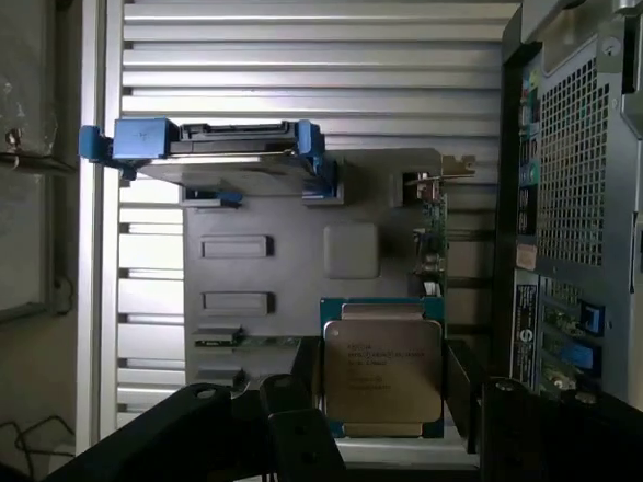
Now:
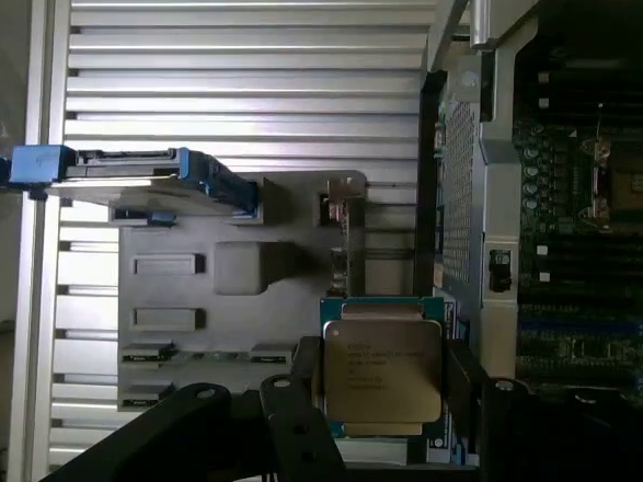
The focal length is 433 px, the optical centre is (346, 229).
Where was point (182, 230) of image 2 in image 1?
[250, 211]
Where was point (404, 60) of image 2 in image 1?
[482, 32]
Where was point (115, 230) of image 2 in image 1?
[179, 211]
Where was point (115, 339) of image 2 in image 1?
[181, 323]
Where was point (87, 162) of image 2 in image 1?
[191, 137]
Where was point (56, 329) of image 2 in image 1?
[119, 313]
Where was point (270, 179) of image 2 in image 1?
[347, 157]
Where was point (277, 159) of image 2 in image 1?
[348, 136]
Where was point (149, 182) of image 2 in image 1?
[258, 158]
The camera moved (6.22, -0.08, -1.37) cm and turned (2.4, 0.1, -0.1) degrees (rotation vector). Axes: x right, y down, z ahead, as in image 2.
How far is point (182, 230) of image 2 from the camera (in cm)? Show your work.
In image 1: (250, 211)
Lens distortion: small
Corrected for the turn = (250, 211) rotated by (-2.4, -0.1, 0.1) degrees = (249, 229)
Parallax in x = 249 - 182 = 67 px
Pixels from centre = 249 - 346 = -97 px
Depth = (focal length · move right - pixels from centre · move ahead) / parallax = (433 · 6.22 - (-97) · (-1.37)) / 67 = (2693.26 - 132.89) / 67 = 2560.37 / 67 = 38.2 cm
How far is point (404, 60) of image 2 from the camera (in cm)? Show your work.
In image 1: (482, 32)
Lens distortion: small
Corrected for the turn = (482, 32) rotated by (-2.4, -0.1, 0.1) degrees = (479, 54)
Parallax in x = 479 - 404 = 75 px
Pixels from centre = 479 - 346 = 133 px
Depth = (focal length · move right - pixels from centre · move ahead) / parallax = (433 · 6.22 - 133 · (-1.37)) / 75 = (2693.26 - (-182.21)) / 75 = 2875.47 / 75 = 38.3 cm
